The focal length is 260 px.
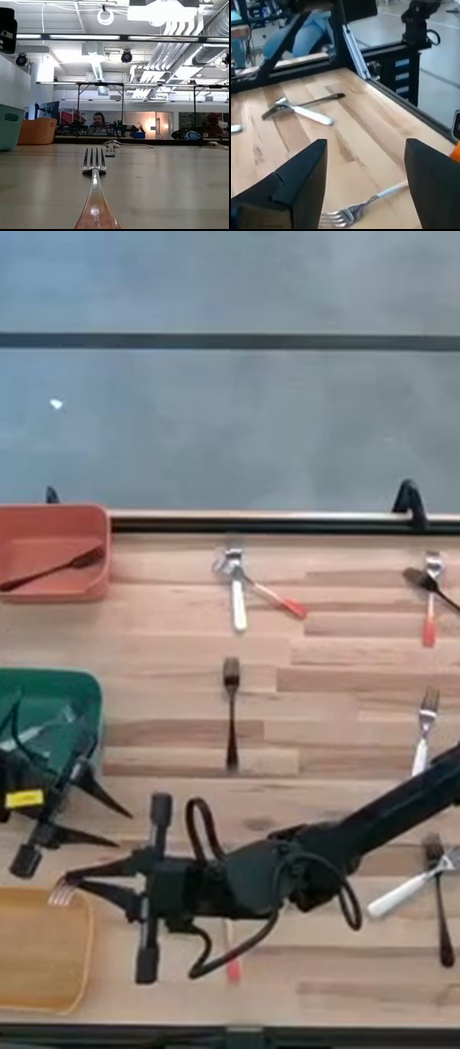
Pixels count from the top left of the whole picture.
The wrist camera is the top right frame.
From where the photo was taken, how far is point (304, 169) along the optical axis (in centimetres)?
7.6

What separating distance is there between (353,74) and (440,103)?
5.937 feet

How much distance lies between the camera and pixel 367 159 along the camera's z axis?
1.225 ft

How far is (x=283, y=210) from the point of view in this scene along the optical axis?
0.177 ft

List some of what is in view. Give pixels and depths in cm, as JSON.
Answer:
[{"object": "silver fork", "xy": [360, 205], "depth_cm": 30.1}]

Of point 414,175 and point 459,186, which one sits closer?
point 459,186

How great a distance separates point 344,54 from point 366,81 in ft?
0.388

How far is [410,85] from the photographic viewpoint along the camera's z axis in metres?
0.804

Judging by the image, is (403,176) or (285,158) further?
(285,158)

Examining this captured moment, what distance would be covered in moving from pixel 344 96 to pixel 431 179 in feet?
1.582

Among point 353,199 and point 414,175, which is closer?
point 414,175

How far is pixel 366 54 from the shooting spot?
0.735m

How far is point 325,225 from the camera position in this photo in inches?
11.22

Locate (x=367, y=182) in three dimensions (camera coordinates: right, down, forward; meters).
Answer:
(0.027, 0.085, 0.333)

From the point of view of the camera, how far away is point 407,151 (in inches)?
3.98

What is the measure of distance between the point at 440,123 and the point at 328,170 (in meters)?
0.202

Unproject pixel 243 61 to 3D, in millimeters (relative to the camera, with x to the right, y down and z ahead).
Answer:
(-664, -346, 1707)

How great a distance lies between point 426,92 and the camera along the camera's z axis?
8.164 ft
